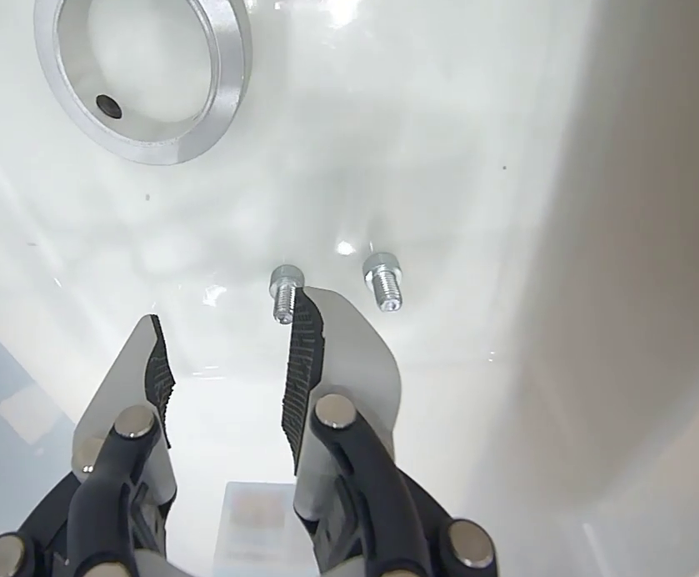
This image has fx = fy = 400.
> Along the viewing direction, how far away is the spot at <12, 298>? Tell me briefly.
Estimated at 137 millimetres.
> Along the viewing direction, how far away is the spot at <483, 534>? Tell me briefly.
Estimated at 72 millimetres.
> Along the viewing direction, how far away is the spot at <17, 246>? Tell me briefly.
Estimated at 127 millimetres.
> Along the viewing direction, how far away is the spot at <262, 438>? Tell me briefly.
Estimated at 221 millimetres.
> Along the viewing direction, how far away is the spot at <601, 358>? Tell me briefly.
Estimated at 122 millimetres.
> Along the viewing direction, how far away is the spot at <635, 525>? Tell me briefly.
Estimated at 108 millimetres.
